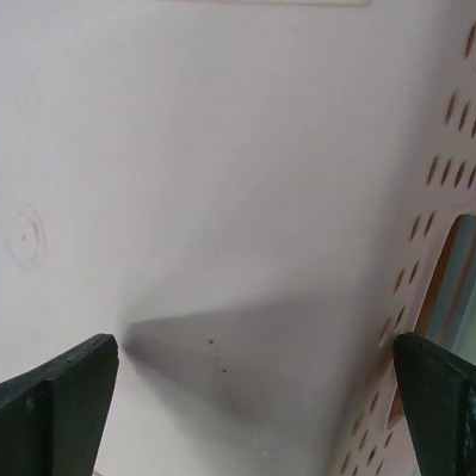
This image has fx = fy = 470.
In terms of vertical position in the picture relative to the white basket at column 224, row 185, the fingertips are further down.
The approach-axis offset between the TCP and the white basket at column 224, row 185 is 15 mm.
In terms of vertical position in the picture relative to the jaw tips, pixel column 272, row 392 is further down.
